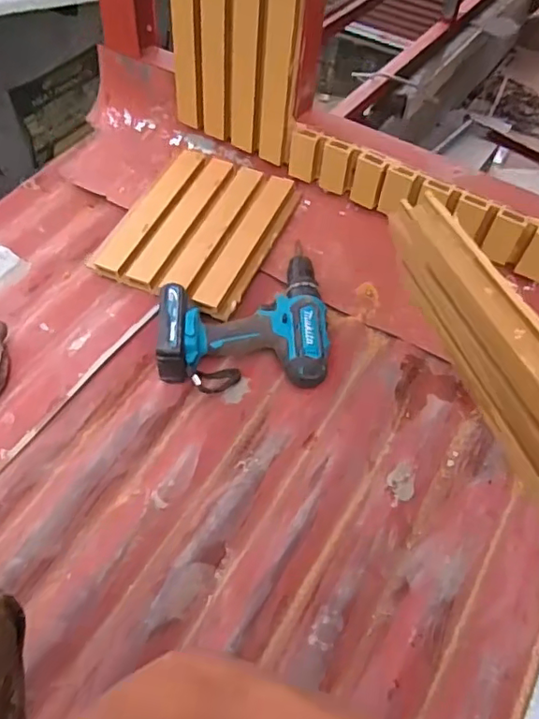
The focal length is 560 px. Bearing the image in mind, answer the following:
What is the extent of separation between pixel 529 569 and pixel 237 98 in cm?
69.1

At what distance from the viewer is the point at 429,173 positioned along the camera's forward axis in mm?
718

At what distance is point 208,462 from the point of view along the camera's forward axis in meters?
0.653

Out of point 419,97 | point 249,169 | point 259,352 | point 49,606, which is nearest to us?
point 49,606

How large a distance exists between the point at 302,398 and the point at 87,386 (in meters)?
0.266

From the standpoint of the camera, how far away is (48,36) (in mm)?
2058

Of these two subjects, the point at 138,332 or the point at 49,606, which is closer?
the point at 49,606

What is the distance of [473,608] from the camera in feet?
1.873

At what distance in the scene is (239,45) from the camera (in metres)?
0.716

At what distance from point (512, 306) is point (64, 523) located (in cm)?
50.9

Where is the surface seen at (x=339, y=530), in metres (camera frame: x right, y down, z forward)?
(0.077, 0.190, 0.618)

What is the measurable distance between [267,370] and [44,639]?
380mm

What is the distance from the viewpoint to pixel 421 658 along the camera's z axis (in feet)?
1.787

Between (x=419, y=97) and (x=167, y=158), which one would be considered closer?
(x=167, y=158)

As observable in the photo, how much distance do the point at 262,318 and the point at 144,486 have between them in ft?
0.814

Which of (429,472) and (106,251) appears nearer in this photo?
(429,472)

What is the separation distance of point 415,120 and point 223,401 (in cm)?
173.6

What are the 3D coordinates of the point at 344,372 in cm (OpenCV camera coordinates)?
(9.8, 1.6, 72.1)

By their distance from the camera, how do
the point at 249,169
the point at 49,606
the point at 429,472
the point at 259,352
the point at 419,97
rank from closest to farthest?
1. the point at 49,606
2. the point at 429,472
3. the point at 259,352
4. the point at 249,169
5. the point at 419,97

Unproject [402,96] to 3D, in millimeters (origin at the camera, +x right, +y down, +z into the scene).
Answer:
(453, -892, 1890)

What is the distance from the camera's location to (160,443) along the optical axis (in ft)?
2.180

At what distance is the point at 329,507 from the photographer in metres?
0.628

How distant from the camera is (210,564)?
0.593 m
